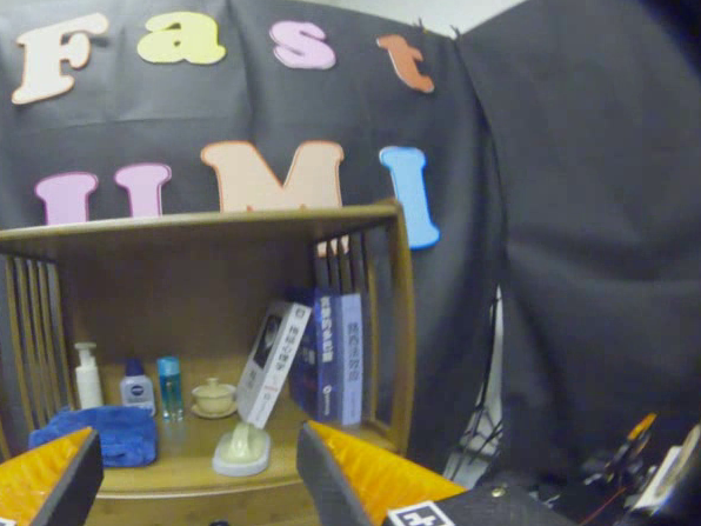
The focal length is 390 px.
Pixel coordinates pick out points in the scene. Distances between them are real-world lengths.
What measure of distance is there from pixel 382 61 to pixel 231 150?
711mm

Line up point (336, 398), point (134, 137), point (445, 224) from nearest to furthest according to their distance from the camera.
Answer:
point (336, 398) → point (134, 137) → point (445, 224)

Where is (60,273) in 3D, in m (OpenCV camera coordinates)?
(-0.551, 0.018, 0.591)

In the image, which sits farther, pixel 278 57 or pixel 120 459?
pixel 278 57

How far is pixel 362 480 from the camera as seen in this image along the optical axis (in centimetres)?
10.2

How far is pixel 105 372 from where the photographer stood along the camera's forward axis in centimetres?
62.3

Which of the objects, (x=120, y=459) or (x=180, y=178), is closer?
(x=120, y=459)

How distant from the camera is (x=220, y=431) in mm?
572

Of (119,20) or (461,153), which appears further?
(461,153)

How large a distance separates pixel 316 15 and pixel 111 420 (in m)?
1.424

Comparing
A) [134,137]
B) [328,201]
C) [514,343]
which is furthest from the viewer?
[514,343]

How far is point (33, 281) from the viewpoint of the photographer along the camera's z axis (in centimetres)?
46.3

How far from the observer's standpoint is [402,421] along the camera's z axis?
0.510m

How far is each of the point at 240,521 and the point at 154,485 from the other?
0.425ft

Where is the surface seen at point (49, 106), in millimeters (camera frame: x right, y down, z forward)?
(-674, -472, 655)

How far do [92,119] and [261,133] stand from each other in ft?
1.374

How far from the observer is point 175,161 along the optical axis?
0.782m

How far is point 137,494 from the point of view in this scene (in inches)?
13.29

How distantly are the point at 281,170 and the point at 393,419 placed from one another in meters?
0.678

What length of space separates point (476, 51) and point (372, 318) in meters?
1.409

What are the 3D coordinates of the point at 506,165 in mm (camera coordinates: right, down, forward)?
(606, -395, 1299)

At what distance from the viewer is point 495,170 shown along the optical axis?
132.0cm

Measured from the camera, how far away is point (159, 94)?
0.788 m
